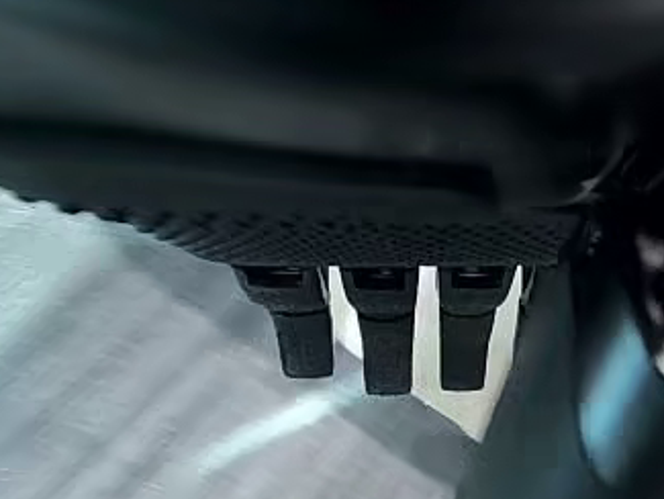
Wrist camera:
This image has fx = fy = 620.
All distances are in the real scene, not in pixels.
The straight-line distance between point (278, 399) and point (385, 250) is 56 cm.
The straight-line distance between point (221, 225) and point (221, 248) is 1 cm.
The straight-line distance between point (184, 381) and point (154, 416) is 4 cm.
Weighing point (221, 248) against point (278, 399) for camera distance, the nearer is point (221, 248).
Of the two, point (299, 279) and point (385, 250), the farther is point (299, 279).
